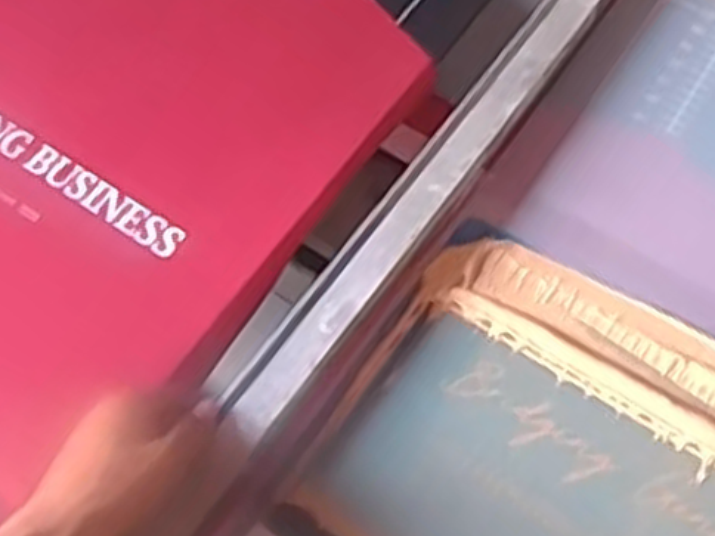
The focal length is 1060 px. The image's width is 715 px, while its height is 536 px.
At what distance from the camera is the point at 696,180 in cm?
72.7

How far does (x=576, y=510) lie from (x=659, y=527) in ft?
0.155

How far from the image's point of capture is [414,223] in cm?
68.8

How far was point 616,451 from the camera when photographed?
2.084ft

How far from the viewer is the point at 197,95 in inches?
30.86

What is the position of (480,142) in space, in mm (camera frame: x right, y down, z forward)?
(85, -86, 710)

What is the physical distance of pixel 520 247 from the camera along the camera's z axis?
71.1 cm

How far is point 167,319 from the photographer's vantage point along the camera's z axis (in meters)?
0.706

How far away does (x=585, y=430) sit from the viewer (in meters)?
0.644

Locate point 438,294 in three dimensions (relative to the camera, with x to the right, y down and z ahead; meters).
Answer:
(0.054, 0.015, 0.689)

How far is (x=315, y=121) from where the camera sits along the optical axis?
0.766 meters

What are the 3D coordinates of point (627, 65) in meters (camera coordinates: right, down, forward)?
(0.207, -0.155, 0.784)

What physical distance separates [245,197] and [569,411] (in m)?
0.264

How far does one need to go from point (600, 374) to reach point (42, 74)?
1.519 ft

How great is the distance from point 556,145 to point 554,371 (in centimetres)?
17.6

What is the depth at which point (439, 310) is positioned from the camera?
68.3 centimetres
